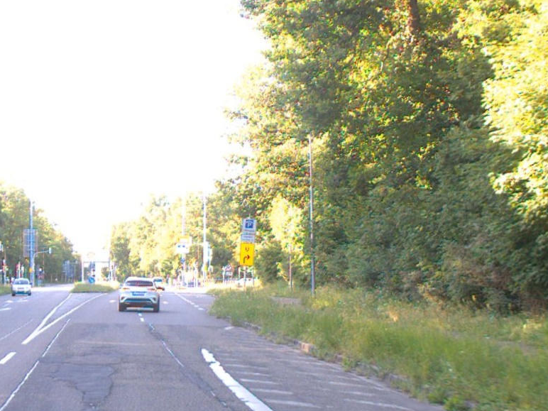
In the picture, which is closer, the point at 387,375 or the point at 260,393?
the point at 260,393

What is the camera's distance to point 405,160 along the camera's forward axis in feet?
121

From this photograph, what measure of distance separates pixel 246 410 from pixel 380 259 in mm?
29546

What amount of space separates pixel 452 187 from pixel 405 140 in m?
2.96

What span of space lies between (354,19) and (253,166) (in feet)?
105

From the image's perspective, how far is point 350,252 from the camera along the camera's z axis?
49662mm

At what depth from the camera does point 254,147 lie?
224ft

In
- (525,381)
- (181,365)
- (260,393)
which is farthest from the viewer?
(181,365)

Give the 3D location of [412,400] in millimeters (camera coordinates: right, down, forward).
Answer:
(1912, 2571, 16008)

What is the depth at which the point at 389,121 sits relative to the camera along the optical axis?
119 ft

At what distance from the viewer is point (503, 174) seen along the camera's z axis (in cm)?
2744

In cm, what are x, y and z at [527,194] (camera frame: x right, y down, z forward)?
(579, -22, 2712)

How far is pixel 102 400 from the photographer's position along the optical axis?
14832 millimetres

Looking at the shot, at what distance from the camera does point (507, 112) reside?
81.3 ft

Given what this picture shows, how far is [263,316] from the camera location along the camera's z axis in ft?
115

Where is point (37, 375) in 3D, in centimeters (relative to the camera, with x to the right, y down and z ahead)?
(-379, 261, 1811)

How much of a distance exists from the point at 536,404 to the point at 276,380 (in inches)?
233

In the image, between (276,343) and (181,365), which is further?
(276,343)

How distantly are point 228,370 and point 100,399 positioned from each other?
18.6 ft

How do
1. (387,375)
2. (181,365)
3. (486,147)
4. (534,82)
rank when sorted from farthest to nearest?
(486,147) → (534,82) → (181,365) → (387,375)

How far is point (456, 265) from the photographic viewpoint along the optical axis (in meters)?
32.3

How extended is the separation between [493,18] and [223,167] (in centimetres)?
3688

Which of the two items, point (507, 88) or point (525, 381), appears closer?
point (525, 381)
